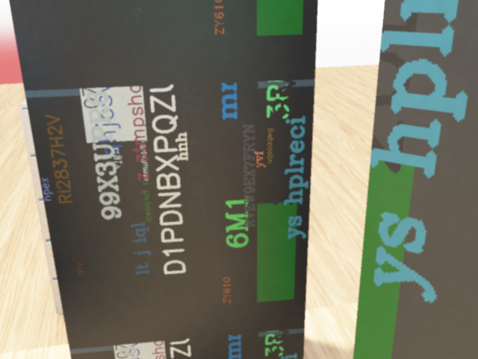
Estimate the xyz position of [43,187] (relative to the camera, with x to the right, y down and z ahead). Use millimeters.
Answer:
(-68, 3, 181)

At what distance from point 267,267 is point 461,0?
0.443 feet

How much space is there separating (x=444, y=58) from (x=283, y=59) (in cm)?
8.5

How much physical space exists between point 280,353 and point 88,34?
0.15m

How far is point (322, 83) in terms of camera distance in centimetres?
408.2

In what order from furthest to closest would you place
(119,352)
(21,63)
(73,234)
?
(119,352) → (73,234) → (21,63)

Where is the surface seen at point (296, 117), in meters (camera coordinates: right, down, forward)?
(0.020, -0.022, 0.182)

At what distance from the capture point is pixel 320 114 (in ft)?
10.67

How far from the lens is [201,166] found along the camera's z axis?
18.5 centimetres

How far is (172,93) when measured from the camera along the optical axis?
6.84 inches

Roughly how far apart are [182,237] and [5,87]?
439.8cm

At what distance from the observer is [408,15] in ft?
0.31

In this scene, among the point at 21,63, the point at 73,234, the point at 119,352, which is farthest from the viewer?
the point at 119,352

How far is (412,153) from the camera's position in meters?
0.10

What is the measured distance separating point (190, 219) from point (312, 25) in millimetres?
81

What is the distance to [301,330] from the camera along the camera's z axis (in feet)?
0.71

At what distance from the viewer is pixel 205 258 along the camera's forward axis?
0.20 meters

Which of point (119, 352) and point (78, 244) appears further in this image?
point (119, 352)

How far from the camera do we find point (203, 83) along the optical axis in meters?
0.17

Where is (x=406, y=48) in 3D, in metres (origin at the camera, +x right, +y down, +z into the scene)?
(0.031, -0.024, 0.096)

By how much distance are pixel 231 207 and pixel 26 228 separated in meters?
1.86
